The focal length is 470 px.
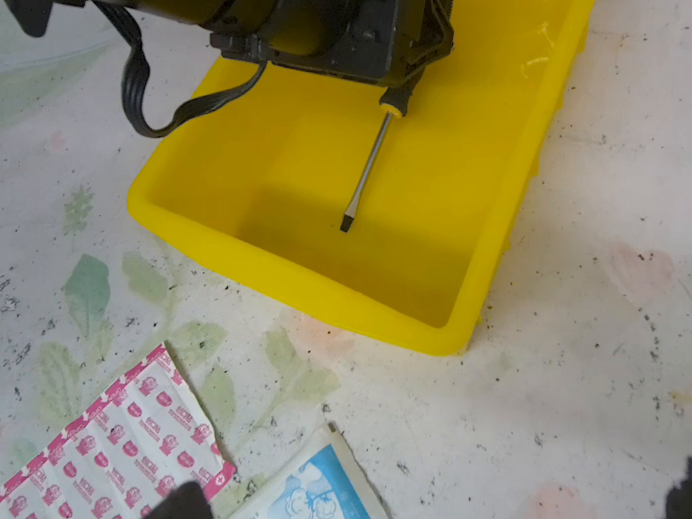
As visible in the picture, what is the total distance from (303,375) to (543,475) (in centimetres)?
13.2

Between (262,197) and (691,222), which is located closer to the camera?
(691,222)

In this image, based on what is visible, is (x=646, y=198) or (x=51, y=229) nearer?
(x=646, y=198)

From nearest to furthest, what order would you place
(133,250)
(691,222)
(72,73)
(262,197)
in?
(691,222), (262,197), (133,250), (72,73)

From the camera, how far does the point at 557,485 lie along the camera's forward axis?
20.8 cm

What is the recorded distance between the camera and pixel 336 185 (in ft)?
0.960

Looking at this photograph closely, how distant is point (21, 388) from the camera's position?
0.324 m

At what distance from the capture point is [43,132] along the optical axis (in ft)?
1.279

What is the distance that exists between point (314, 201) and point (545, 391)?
16.8 centimetres

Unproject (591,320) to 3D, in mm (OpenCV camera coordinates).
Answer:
(127, 30, 222)

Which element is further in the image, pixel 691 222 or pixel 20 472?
pixel 20 472

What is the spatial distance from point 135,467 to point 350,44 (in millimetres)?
232

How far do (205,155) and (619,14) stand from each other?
0.266 meters

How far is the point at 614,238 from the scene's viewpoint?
0.229 meters

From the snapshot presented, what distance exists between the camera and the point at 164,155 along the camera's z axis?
24.7 cm

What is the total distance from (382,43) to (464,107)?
10.5cm

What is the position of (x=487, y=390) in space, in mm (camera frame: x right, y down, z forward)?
(73, 63, 231)

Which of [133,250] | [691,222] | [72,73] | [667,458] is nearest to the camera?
[667,458]

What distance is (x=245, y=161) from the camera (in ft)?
0.933

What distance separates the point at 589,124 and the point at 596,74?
3.5 cm

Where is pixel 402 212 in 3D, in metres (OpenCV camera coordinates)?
(0.035, -0.026, 0.273)

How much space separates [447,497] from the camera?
0.736ft

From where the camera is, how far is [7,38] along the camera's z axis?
1.441 feet
